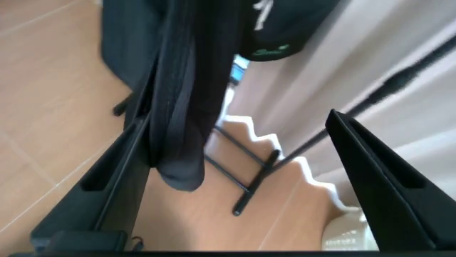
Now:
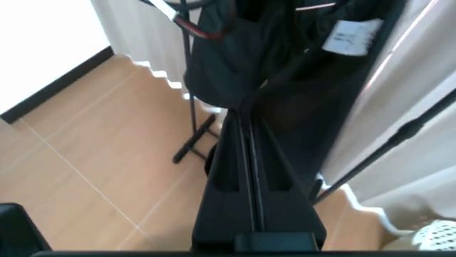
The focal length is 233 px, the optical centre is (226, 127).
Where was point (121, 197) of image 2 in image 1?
[40, 148]
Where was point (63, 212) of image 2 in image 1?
out of view
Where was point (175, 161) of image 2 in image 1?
[116, 113]
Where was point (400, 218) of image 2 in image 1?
[348, 196]
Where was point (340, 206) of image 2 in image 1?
[294, 179]
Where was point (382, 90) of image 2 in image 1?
[364, 46]
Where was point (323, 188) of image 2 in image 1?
[279, 159]
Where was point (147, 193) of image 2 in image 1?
[75, 146]
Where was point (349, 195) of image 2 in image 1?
[304, 169]
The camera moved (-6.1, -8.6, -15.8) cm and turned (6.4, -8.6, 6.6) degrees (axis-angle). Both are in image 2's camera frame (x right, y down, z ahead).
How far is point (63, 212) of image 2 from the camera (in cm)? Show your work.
In image 1: out of view, so can't triangulate
Depth ≈ 115.9 cm
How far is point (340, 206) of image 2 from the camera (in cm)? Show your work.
In image 1: (294, 179)
Lens distortion: small
Without the rotation = (294, 179) rotated by (-6.4, 8.6, -6.6) degrees = (345, 200)
Parallax in y = 200 - 206 = -6 px, too small to triangulate
Depth ≈ 126.2 cm
